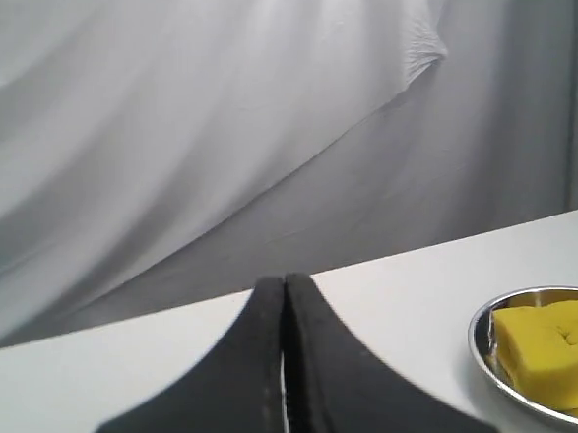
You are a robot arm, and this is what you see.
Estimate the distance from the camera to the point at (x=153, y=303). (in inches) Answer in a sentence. Looking through the camera, the point at (x=153, y=303) is about 50.9 inches away.
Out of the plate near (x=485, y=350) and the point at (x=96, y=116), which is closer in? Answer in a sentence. Between the plate near (x=485, y=350) and the point at (x=96, y=116), the one more in the foreground is the plate near (x=485, y=350).
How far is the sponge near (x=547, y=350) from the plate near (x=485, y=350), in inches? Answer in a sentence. The vector from the sponge near (x=547, y=350) to the plate near (x=485, y=350) has a length of 3.1 inches.
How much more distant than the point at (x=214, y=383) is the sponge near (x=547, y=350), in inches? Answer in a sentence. Relative to the camera, the sponge near (x=547, y=350) is deeper than the point at (x=214, y=383) by 17.1 inches.
